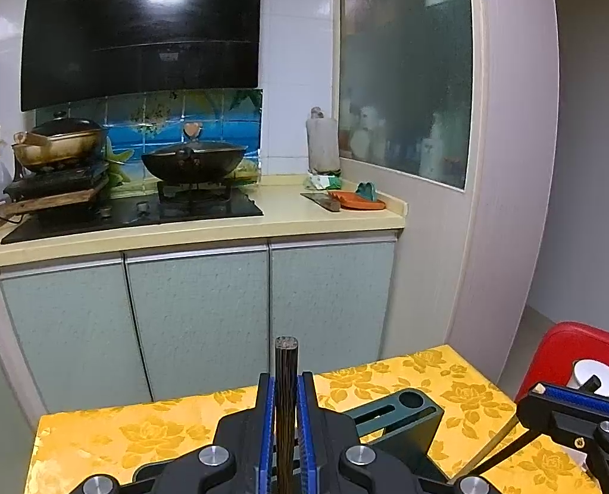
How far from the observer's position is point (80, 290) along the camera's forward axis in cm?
79.6

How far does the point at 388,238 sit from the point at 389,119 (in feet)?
1.252

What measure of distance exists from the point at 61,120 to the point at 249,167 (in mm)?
735

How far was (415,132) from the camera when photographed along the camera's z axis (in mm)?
972

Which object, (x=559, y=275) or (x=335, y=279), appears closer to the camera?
(x=335, y=279)

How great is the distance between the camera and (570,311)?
176.5 cm

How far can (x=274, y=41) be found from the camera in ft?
4.208

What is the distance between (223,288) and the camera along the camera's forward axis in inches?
36.51

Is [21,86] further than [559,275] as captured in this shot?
No

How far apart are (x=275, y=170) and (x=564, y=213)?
1.685 metres

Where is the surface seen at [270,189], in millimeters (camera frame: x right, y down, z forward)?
(-123, -212, 1342)

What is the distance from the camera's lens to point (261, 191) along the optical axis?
128.4cm

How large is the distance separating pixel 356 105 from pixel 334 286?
695 mm

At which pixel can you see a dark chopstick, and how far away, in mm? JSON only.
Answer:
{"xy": [284, 437], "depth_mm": 105}

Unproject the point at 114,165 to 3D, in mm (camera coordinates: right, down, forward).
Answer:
(-703, -327, 1232)

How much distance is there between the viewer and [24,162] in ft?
2.734

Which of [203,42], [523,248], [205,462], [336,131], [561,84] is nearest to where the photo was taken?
[205,462]

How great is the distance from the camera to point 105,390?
2.960 ft
